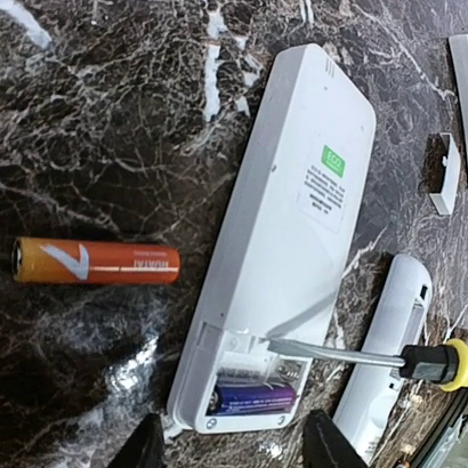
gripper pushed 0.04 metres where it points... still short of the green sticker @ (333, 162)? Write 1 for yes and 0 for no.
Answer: 1
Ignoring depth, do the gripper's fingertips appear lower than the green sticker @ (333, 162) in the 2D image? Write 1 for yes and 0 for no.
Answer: 1
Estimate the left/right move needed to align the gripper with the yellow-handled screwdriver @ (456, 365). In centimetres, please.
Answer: Right by 7.7 centimetres
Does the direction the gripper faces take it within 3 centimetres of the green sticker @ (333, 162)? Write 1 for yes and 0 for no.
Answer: 0
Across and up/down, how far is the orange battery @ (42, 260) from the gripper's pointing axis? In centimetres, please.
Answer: Left by 4.2 centimetres, then up by 4.7 centimetres
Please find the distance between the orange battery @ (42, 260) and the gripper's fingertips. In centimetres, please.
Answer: 6.4 centimetres
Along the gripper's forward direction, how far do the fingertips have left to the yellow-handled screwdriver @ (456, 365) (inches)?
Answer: 0.8 inches
